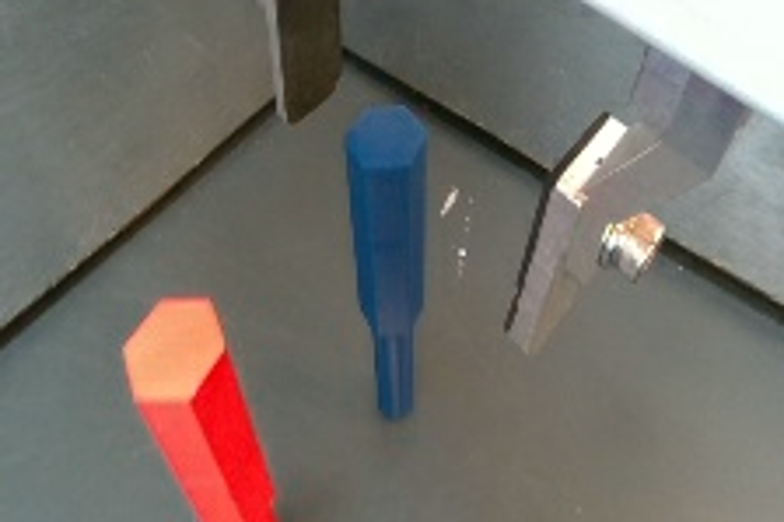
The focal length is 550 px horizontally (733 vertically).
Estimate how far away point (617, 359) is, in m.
0.23
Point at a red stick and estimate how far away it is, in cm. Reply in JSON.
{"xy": [183, 383], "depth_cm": 11.3}
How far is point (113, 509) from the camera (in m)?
0.21
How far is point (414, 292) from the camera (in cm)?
17.5
